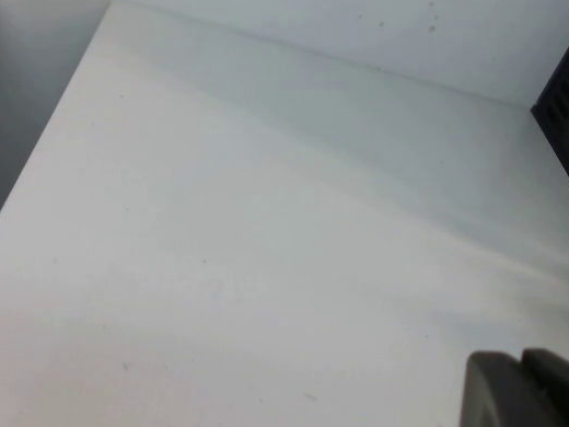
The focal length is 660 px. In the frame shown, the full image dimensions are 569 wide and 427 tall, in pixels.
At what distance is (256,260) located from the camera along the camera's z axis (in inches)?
14.17

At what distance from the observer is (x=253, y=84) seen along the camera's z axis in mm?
518

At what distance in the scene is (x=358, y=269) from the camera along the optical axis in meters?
0.378

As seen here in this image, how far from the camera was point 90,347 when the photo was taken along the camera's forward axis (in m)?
0.284

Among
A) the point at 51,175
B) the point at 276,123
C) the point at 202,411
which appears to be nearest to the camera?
the point at 202,411

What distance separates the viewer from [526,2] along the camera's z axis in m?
0.565

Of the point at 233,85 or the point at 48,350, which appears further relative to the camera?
the point at 233,85

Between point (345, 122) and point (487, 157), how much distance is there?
0.385ft

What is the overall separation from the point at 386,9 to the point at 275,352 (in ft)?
1.174

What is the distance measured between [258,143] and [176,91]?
7.6 centimetres

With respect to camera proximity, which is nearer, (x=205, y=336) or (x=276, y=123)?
(x=205, y=336)

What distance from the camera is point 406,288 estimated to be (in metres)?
0.379

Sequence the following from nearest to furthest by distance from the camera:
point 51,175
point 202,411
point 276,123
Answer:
point 202,411
point 51,175
point 276,123

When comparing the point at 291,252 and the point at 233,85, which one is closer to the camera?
the point at 291,252

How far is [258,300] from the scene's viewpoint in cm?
33.7

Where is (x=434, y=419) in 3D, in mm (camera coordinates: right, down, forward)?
(70, 96, 309)

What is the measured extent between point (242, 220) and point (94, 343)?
0.125m

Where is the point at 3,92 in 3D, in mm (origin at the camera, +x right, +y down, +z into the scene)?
(-261, -113, 612)

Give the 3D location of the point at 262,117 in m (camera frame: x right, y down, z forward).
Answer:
(-0.016, -0.070, 0.483)

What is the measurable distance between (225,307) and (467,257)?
0.172m

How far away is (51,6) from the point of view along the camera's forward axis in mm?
562

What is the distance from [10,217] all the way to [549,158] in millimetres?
427

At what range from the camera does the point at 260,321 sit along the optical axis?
0.325 m
